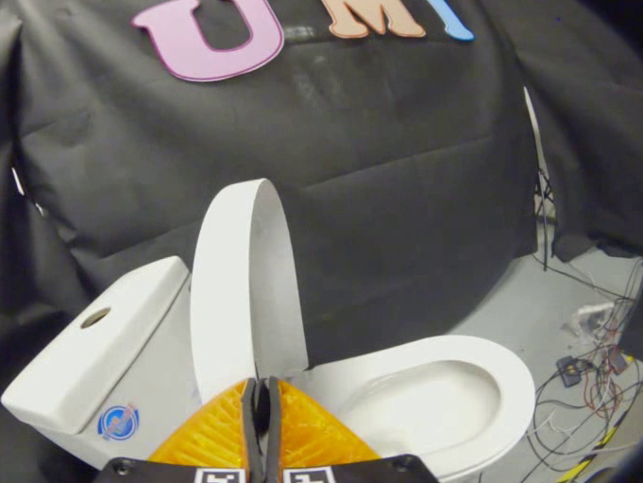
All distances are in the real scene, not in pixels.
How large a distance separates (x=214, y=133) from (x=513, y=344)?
1.030 meters

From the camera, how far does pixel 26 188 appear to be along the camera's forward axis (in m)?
0.403

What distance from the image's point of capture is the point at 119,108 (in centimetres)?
48.8

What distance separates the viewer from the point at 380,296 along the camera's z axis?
77.1 cm

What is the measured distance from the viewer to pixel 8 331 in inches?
10.30

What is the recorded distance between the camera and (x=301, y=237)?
0.666 meters

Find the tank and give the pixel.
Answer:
[93,349]

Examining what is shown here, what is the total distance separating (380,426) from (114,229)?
0.672 meters

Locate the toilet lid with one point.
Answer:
(245, 285)

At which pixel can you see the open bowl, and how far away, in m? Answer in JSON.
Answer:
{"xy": [445, 400], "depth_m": 0.437}

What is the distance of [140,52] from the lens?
470 mm

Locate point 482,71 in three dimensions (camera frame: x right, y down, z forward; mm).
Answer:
(536, -613, 727)

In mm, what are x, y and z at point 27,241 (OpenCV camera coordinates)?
(-521, -15, 371)

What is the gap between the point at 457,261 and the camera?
83.9 centimetres

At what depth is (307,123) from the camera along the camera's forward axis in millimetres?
618

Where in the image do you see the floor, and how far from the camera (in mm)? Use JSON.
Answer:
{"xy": [522, 309], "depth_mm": 909}

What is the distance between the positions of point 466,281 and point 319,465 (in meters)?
0.929

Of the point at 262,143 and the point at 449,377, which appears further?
the point at 262,143

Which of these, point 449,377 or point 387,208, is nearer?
point 449,377

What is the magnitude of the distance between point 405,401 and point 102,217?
2.330ft

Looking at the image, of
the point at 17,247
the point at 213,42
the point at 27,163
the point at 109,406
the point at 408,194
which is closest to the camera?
the point at 109,406
